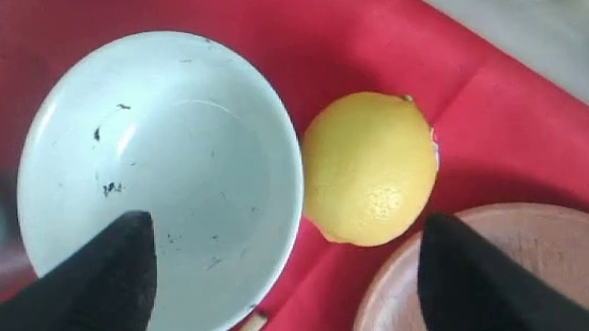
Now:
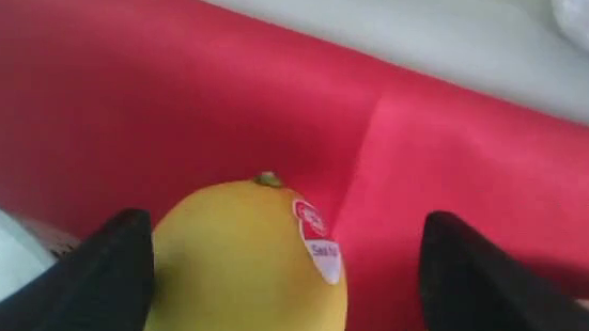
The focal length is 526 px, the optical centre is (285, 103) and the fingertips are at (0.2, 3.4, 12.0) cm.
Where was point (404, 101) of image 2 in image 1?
[499, 72]
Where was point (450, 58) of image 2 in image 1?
[531, 55]
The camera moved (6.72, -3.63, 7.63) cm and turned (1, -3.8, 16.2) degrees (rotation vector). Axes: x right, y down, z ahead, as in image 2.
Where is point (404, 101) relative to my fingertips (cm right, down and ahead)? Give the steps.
In image 1: (499, 72)
Lens distortion: small
Without the rotation = (499, 72) rotated by (-1, 3.8, -16.2) degrees = (523, 15)
Disparity in x = 523 - 404 = 119 px
Pixels from centre = 523 - 285 = 238 px
Depth = (focal length × move right - pixels from centre × move ahead) / disparity = (526 × 6.72 - 238 × 7.63) / 119 = (3534.72 - 1815.94) / 119 = 1718.78 / 119 = 14.4 cm
Right of the camera = (x - centre x) × depth / focal length = (404 - 285) × 14.4 / 526 = 3.3 cm
Down from the camera = (y - centre y) × depth / focal length = (101 - 103) × 14.4 / 526 = -0.1 cm
Offset = (right, down, depth) - fingertips = (3.3, -0.1, 14.4) - (0.2, 3.4, 12.0) = (3.1, -3.5, 2.4) cm
Between the fingers? no
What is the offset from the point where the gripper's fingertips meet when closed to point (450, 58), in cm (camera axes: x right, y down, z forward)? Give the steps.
In image 1: (531, 55)
Lens distortion: small
Without the rotation = (531, 55) rotated by (-1, 3.8, -16.2) degrees = (551, -11)
Disparity in x = 551 - 450 = 101 px
Pixels from centre = 551 - 285 = 266 px
Depth = (focal length × move right - pixels from centre × move ahead) / disparity = (526 × 6.72 - 266 × 7.63) / 101 = (3534.72 - 2029.58) / 101 = 1505.14 / 101 = 14.9 cm
Right of the camera = (x - centre x) × depth / focal length = (450 - 285) × 14.9 / 526 = 4.7 cm
Down from the camera = (y - centre y) × depth / focal length = (58 - 103) × 14.9 / 526 = -1.3 cm
Offset = (right, down, depth) - fingertips = (4.7, -1.3, 14.9) - (0.2, 3.4, 12.0) = (4.5, -4.7, 2.9) cm
Between the fingers? no
